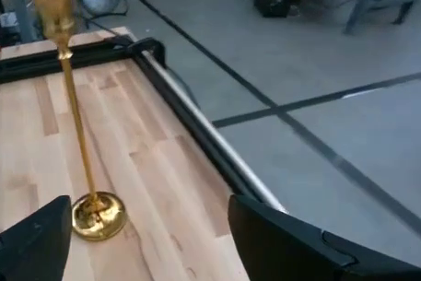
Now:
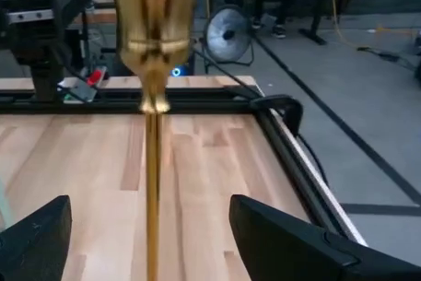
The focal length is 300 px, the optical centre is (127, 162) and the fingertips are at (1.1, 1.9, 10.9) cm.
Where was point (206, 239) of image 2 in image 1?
[116, 149]
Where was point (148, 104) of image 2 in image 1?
[64, 59]
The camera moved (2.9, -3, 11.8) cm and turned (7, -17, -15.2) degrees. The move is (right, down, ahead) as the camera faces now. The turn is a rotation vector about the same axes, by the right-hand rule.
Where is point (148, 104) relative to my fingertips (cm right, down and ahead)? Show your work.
Same point in image 1: (64, 59)
Lens distortion: small
Without the rotation = (64, 59) rotated by (-7, 17, 15.2) degrees = (177, 98)
Shift in x = 177 - 148 = 29 px
Pixels from centre = 177 - 127 = 50 px
Depth = (focal length · move right - pixels from centre · move ahead) / shift = (300 · 2.9 - 50 · 11.8) / 29 = (870 - 590) / 29 = 280 / 29 = 9.7 cm
Right of the camera = (x - centre x) · depth / focal length = (148 - 127) · 9.7 / 300 = 0.7 cm
Down from the camera = (y - centre y) · depth / focal length = (104 - 162) · 9.7 / 300 = -1.9 cm
From the fingertips = (right, down, depth) - fingertips = (0.7, -1.9, 9.7) - (1.1, 1.9, 10.9) = (-0.4, -3.8, -1.2) cm
Would closing now pinch that exact spot? no
